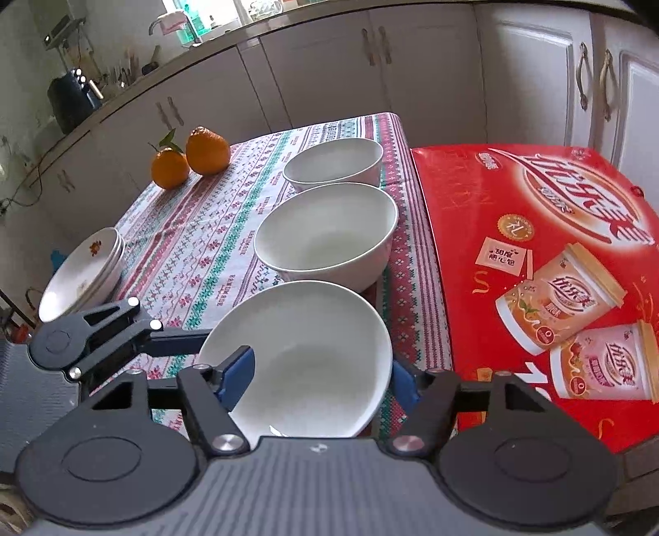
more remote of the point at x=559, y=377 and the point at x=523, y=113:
point at x=523, y=113
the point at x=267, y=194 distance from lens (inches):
15.6
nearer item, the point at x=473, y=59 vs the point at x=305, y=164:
point at x=305, y=164
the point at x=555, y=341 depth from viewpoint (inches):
6.9
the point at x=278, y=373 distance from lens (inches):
6.4
